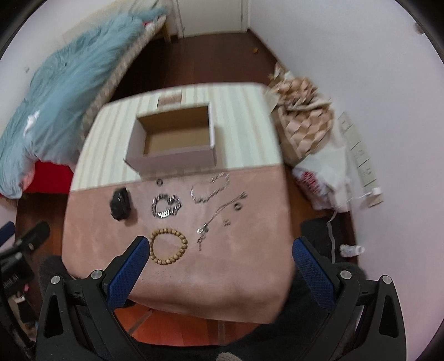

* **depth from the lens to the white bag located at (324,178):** 591 mm
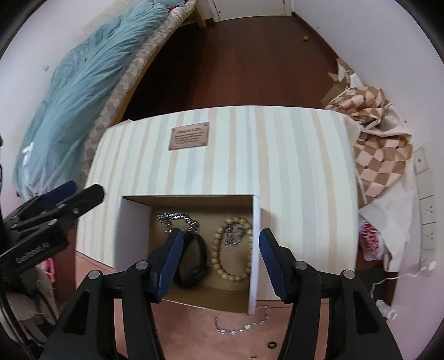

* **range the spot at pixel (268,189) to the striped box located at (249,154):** 59 mm
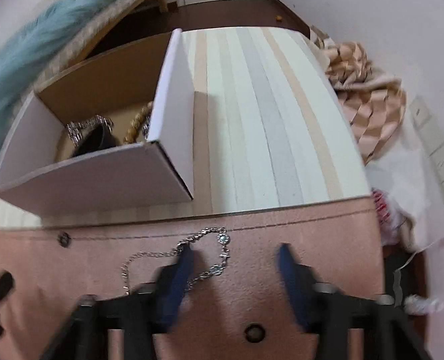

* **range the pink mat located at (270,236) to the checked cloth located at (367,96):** 599 mm
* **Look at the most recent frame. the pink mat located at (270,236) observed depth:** 126 mm
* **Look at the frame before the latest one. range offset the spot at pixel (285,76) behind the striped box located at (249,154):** 569 mm
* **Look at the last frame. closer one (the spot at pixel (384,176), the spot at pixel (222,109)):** the spot at pixel (222,109)
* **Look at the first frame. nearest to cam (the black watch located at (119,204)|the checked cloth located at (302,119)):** the black watch
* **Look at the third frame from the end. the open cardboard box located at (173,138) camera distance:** 388 mm
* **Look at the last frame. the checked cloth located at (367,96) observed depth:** 466 mm
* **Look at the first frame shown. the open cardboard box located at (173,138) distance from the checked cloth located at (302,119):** 633 mm
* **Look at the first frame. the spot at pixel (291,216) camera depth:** 748 mm
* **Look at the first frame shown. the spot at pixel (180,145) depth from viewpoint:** 380 mm
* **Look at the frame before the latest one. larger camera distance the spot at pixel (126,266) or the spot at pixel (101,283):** the spot at pixel (126,266)
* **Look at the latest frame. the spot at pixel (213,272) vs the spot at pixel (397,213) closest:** the spot at pixel (213,272)
